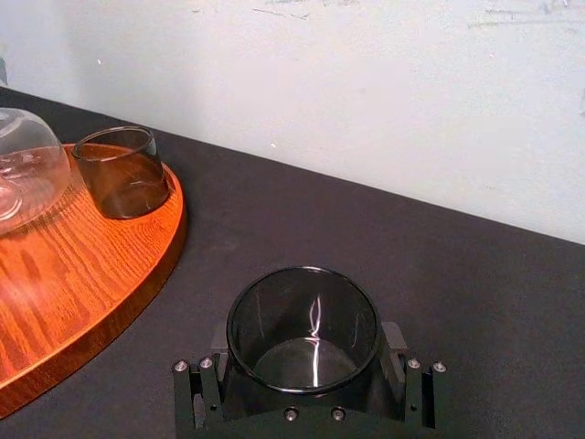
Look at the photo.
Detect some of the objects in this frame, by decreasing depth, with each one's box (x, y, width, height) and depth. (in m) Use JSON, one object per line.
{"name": "clear glass bowl", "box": [0, 108, 70, 127], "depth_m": 0.303}
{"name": "brown glass cup", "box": [72, 126, 97, 93], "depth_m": 0.294}
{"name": "round wooden tray", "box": [0, 160, 186, 259], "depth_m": 0.263}

